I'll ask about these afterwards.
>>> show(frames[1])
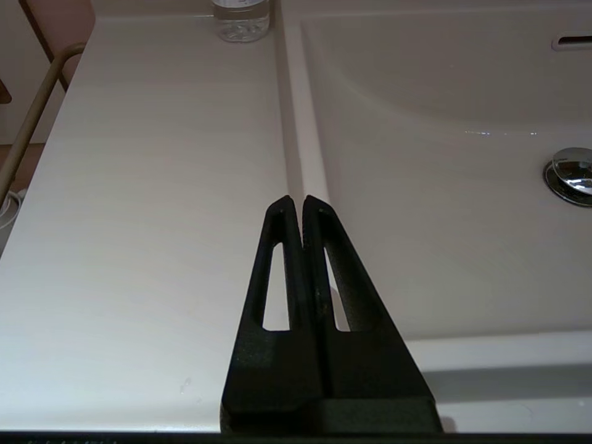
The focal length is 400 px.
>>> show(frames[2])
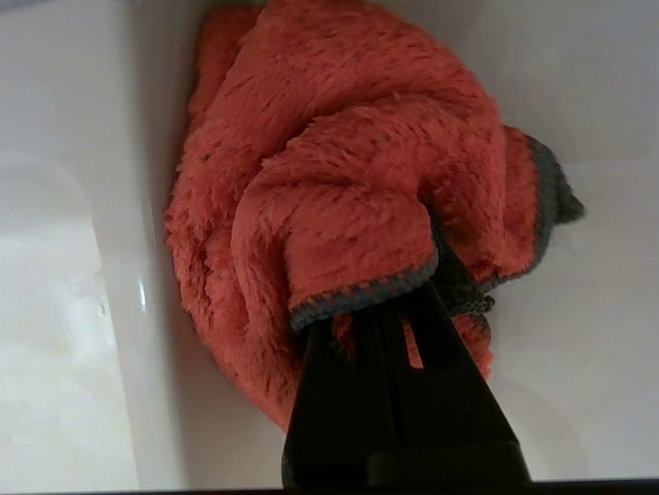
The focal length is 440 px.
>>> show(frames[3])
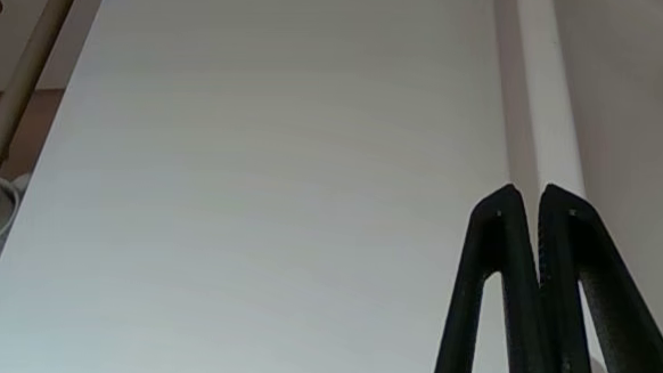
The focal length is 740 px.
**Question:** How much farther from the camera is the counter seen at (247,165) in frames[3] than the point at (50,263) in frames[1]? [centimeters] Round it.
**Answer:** 8 cm

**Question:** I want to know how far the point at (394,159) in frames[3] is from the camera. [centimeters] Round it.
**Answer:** 37 cm

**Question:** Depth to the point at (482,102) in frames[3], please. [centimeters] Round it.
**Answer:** 38 cm

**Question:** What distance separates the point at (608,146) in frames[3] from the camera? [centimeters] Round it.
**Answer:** 37 cm

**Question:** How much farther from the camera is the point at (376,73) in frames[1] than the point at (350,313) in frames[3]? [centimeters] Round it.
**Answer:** 14 cm

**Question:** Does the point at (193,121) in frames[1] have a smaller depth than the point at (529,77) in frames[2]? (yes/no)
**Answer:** no

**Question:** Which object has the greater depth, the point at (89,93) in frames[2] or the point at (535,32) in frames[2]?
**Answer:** the point at (535,32) in frames[2]

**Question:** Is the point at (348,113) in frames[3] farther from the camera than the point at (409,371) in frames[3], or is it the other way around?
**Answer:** the point at (348,113) in frames[3]

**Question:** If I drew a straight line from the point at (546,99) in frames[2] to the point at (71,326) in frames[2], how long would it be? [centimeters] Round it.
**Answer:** 26 cm

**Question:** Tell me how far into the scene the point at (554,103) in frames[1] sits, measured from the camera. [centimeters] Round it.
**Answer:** 47 cm

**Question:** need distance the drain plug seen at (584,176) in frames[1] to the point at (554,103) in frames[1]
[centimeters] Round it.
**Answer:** 9 cm

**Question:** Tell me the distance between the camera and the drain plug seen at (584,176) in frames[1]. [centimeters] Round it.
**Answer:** 44 cm

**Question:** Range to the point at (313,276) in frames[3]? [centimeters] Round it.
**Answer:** 33 cm

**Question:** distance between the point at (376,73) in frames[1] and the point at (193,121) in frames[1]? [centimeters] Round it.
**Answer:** 21 cm

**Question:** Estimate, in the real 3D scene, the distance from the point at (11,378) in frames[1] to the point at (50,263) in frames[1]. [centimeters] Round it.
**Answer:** 9 cm

